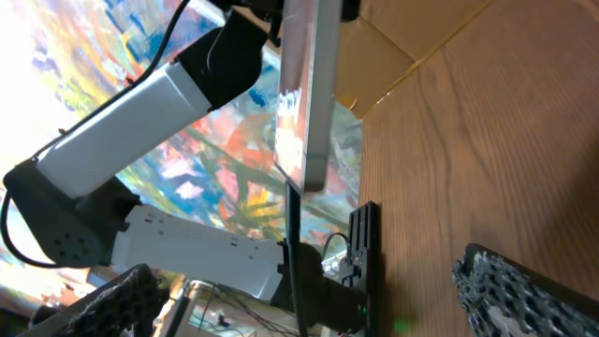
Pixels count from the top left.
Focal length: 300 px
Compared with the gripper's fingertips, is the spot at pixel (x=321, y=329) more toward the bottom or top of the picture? bottom
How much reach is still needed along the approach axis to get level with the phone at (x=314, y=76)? 1.0 in
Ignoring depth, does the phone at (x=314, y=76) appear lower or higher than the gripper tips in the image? higher
